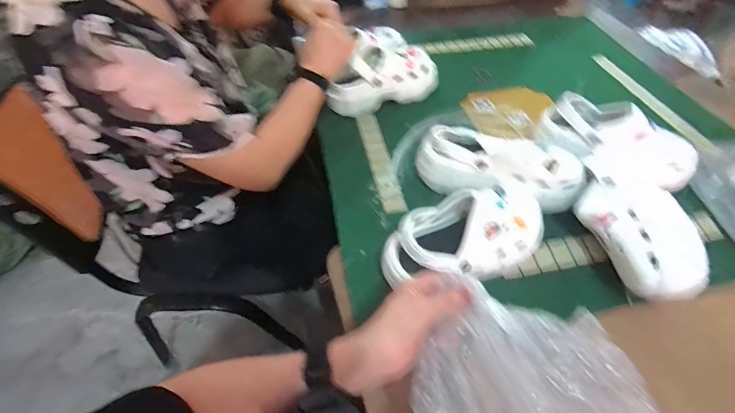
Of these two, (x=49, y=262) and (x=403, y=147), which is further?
(x=49, y=262)

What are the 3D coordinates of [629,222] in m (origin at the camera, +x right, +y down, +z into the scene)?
(0.361, 0.023, 0.483)

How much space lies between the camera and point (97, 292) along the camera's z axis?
43.34 inches

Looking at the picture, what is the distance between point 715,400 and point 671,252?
0.483 meters

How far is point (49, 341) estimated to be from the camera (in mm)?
1040

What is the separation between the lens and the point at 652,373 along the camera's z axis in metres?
0.785

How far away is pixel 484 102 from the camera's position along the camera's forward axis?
2.521ft

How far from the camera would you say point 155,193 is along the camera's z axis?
2.029 feet

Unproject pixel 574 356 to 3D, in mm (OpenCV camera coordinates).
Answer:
(174, 126, 295)

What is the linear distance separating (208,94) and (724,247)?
837 mm

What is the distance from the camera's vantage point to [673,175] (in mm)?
581

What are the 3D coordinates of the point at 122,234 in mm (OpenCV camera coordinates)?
(-495, 56, 710)

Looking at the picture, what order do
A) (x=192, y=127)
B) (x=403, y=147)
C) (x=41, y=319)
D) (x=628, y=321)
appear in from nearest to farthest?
(x=192, y=127) < (x=403, y=147) < (x=628, y=321) < (x=41, y=319)

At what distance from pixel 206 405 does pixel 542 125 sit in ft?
2.160

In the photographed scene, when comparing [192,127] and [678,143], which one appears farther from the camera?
[678,143]

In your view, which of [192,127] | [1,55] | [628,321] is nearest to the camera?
[192,127]

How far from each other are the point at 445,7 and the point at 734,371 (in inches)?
46.35

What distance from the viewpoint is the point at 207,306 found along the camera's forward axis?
0.745 meters

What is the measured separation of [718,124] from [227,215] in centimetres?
102.5

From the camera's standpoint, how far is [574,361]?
29.3 centimetres

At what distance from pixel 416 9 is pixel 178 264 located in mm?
1017

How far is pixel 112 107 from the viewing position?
439 mm
